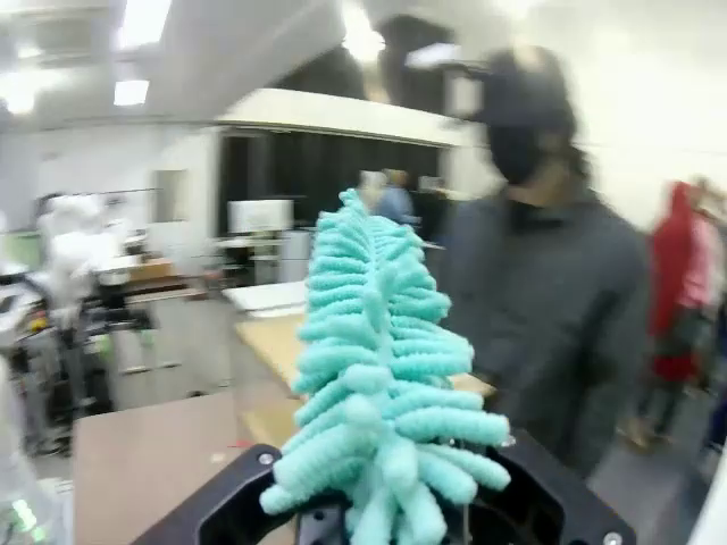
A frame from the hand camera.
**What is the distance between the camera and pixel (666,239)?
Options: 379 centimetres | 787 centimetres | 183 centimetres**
183 centimetres

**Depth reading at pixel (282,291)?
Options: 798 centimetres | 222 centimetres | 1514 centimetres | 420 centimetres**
222 centimetres

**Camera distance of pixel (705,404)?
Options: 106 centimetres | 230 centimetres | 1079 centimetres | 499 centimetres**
230 centimetres

